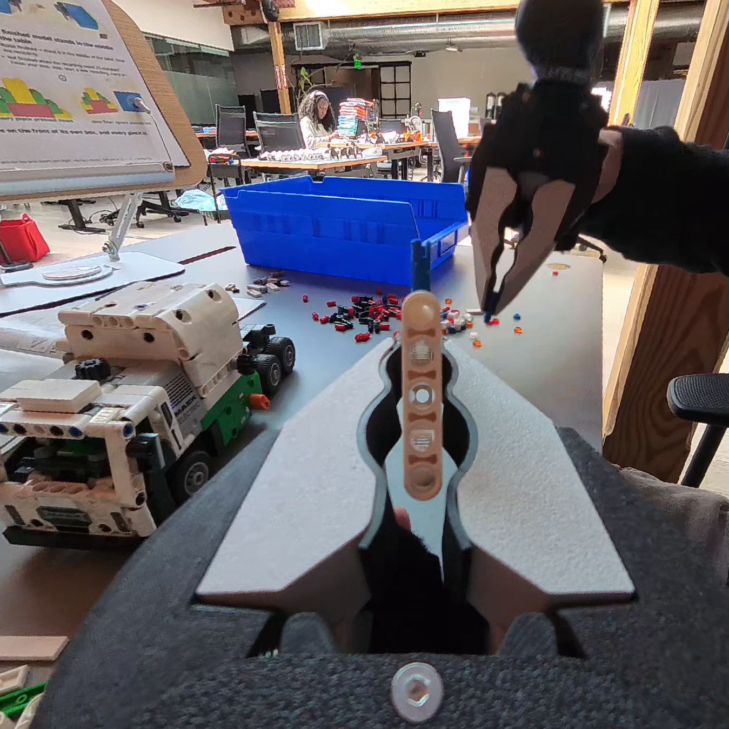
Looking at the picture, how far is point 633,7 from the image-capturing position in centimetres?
416.7

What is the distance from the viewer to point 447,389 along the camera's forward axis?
0.107m

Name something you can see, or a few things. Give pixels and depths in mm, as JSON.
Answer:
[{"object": "stand", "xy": [18, 40], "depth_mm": 533}, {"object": "blue bin", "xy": [349, 225], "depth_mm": 563}, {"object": "tan beam", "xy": [420, 399], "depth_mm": 102}]

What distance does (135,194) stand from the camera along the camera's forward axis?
0.600 meters

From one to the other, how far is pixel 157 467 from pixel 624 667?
0.193 meters

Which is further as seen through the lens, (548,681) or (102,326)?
(102,326)

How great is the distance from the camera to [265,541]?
0.073m

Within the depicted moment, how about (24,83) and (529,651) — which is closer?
(529,651)

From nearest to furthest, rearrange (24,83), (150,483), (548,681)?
1. (548,681)
2. (150,483)
3. (24,83)

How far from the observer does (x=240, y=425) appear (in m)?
0.290

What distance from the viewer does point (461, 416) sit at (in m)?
0.099

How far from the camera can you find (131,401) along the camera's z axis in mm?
207

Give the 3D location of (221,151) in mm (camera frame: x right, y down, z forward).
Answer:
(-886, -1381, 3123)

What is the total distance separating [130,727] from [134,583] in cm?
2.2

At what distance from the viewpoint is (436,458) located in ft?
0.324

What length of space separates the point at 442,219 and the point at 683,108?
0.482 meters

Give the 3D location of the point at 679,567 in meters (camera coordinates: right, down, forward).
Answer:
(0.049, 0.032, 0.059)

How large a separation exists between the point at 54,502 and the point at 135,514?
0.113 feet
